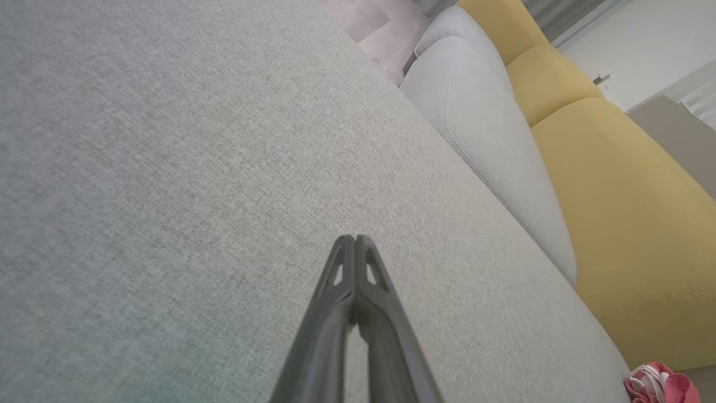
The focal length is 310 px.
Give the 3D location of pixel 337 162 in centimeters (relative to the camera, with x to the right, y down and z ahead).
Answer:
(-1.4, -2.6, 21.0)

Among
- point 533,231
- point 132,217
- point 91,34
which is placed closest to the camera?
point 132,217

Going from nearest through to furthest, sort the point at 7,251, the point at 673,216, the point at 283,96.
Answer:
the point at 7,251, the point at 283,96, the point at 673,216

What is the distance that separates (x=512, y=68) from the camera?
7.713ft

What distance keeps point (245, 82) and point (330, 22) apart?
20.6 cm

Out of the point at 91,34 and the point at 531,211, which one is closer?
the point at 91,34

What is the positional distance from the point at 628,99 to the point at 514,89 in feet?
1.969

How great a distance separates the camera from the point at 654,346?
681mm

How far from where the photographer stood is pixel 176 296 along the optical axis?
0.115 m

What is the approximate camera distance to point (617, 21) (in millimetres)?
2397

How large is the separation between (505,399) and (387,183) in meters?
0.175

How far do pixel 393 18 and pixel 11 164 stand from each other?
2.473m

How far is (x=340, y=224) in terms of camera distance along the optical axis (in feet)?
0.602

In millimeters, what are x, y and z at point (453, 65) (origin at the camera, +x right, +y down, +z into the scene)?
(287, -412, 959)

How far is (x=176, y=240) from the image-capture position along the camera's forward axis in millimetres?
124

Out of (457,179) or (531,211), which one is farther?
(531,211)

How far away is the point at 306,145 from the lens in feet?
0.652

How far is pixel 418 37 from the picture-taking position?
2.441m

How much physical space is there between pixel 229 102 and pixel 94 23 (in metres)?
0.070

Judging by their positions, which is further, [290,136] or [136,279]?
[290,136]

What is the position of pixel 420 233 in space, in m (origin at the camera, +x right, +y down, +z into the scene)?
(0.047, 0.024, 0.233)

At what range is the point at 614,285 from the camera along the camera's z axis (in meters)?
0.716

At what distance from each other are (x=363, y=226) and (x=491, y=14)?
275.4 cm
